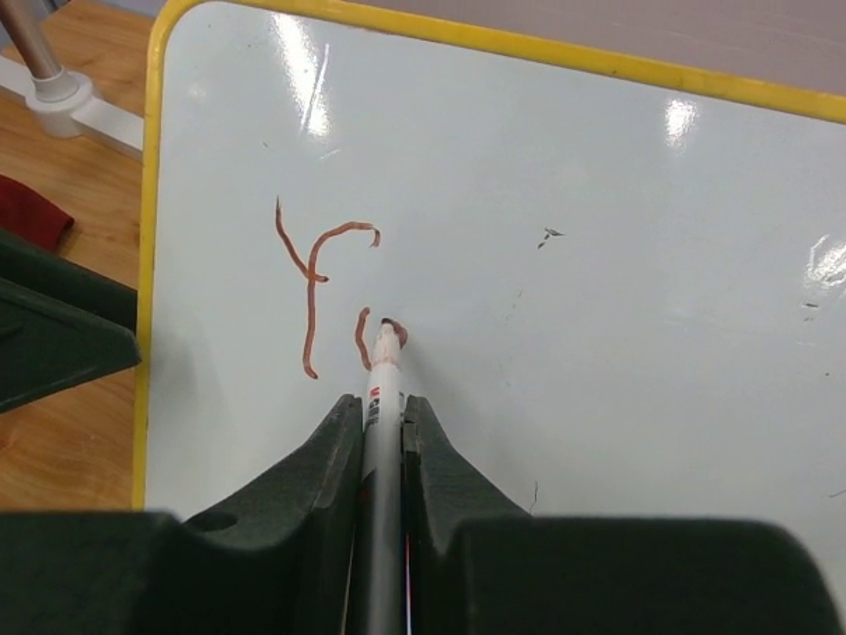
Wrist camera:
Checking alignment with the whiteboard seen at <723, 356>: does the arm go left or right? Right!
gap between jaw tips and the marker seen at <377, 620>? It's 0.06 m.
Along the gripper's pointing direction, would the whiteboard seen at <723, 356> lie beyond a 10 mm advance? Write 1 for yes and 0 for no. 1
